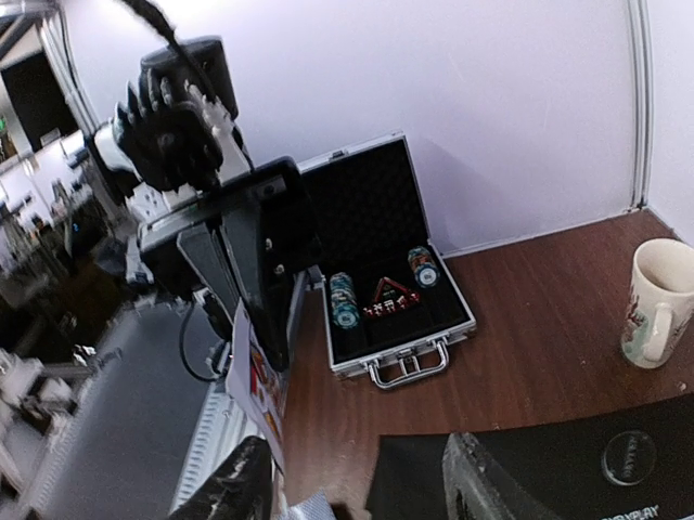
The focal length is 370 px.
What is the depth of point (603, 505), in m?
0.246
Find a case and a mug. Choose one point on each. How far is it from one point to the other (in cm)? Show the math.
Case: pixel (362, 189), depth ≈ 56.0 cm
Mug: pixel (662, 303), depth ≈ 27.5 cm
Gap across the image ≈ 33.1 cm
Depth gap = 56.0 − 27.5 = 28.5 cm
Total distance = √(gap across the image² + depth gap²) = √(33.1² + 28.5²) = 43.7 cm
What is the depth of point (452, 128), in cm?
57.1
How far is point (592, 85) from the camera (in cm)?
49.8
